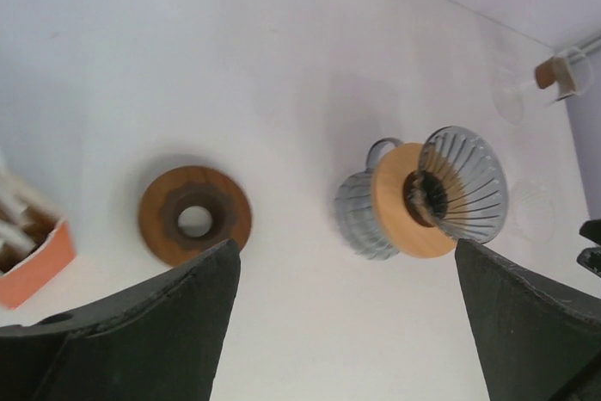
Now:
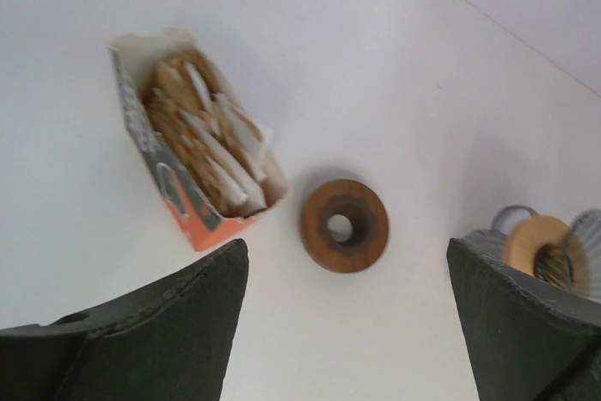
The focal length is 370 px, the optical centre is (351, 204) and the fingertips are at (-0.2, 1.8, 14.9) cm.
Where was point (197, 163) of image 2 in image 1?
out of view
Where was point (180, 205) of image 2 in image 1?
out of view
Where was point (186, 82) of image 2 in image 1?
out of view
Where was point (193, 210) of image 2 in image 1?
out of view
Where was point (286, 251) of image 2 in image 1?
[136, 266]
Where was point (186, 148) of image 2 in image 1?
out of view
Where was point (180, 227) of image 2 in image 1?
out of view
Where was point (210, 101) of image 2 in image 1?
out of view
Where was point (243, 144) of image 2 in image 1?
out of view
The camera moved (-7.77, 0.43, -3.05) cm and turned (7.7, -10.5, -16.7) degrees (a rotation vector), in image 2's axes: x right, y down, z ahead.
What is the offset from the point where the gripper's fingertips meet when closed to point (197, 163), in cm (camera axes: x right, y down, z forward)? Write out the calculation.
Same point in image 1: out of view, so can't triangulate
Depth ≈ 25.1 cm
Right of the camera = (x - centre x) · depth / focal length = (197 - 351) · 25.1 / 370 = -10.4 cm
Down from the camera = (y - centre y) · depth / focal length = (163 - 204) · 25.1 / 370 = -2.8 cm
Offset = (right, down, depth) - fingertips = (-10.4, -2.8, 25.1) - (-0.2, 1.8, 14.9) = (-10.2, -4.6, 10.2) cm
Would the fingertips close on that exact spot? no
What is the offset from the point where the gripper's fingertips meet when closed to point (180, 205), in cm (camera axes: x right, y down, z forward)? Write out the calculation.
Same point in image 1: out of view, so can't triangulate
Depth ≈ 29.5 cm
Right of the camera ≈ -13.8 cm
Down from the camera ≈ 0.1 cm
Offset = (right, down, depth) - fingertips = (-13.8, 0.1, 29.5) - (-0.2, 1.8, 14.9) = (-13.6, -1.7, 14.6) cm
Would the fingertips close on that exact spot? no
